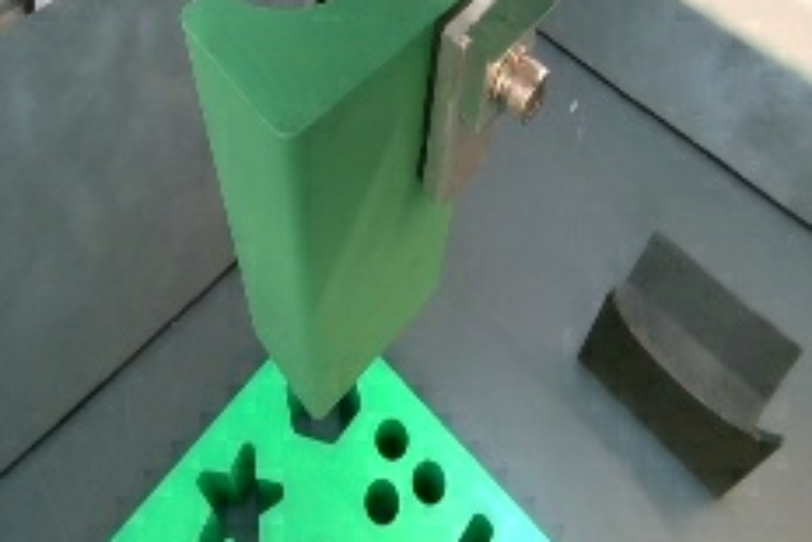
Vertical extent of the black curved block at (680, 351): 6.4 cm
